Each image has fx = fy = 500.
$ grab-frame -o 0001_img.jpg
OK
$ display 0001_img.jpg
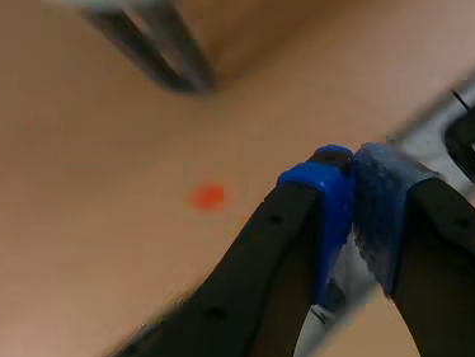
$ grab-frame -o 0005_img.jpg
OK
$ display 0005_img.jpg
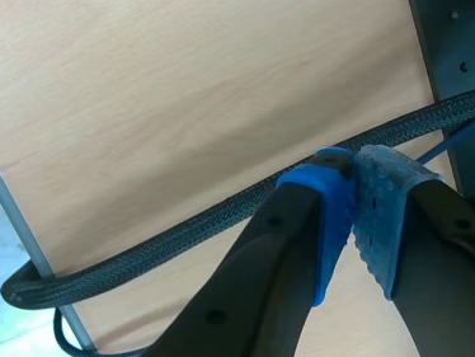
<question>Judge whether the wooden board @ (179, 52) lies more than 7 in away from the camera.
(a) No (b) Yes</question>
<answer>b</answer>
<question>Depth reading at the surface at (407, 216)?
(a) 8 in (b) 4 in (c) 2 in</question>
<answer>b</answer>
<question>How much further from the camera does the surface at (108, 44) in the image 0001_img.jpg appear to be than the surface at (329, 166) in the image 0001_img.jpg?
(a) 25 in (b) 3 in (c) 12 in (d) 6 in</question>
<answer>c</answer>
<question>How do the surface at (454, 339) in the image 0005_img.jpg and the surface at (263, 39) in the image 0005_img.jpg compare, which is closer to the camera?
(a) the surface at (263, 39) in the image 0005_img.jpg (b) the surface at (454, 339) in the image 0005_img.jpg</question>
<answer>b</answer>
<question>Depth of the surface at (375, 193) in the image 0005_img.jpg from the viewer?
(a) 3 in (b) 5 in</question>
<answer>b</answer>
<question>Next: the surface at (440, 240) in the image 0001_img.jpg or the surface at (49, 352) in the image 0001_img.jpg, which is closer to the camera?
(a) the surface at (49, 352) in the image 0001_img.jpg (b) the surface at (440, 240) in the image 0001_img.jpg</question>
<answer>b</answer>
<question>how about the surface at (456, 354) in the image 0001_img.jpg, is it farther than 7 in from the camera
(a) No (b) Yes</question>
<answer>a</answer>
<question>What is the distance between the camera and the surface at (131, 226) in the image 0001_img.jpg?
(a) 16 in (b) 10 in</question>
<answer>a</answer>
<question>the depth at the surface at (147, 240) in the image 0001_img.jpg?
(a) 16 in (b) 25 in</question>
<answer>a</answer>
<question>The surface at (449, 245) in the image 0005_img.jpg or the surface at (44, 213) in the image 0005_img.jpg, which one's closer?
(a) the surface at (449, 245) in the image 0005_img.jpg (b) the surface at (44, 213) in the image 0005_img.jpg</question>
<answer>a</answer>
